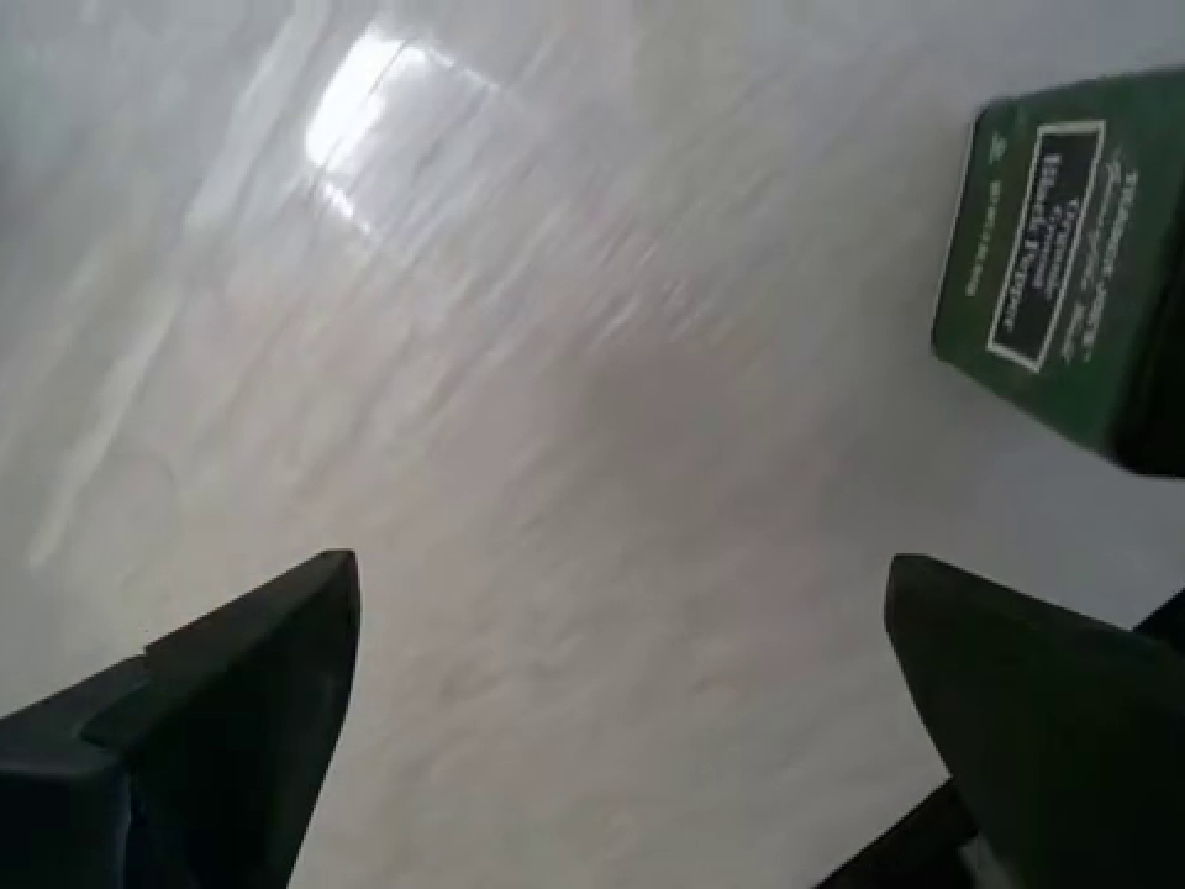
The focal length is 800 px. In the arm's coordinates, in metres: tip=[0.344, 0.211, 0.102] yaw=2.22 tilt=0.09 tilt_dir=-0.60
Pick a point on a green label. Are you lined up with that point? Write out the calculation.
Green label: at (1102, 260)
Where the gripper would land: (625, 367)
Error right in the picture ≈ 0.075 m
Error up in the picture ≈ 0.038 m
Picture right, in the arm's axes = (cos(yaw), sin(yaw)) = (cos(2.22), sin(2.22)) = (-0.605, 0.797)
Picture up, in the arm's axes = (-sin(yaw), cos(yaw)) = (-0.797, -0.605)
Move = error right · picture right + error up · picture up = 0.075 · (-0.605, 0.797) + 0.038 · (-0.797, -0.605) = (-0.076, 0.037) m
New position = tip + move = (0.344, 0.211) + (-0.076, 0.037) = (0.268, 0.248) m
Length of the move = √((-0.076)² + 0.037²) = 0.085 m
Lined up (within 0.02 m)? 0.085 ≥ 0.02, so no
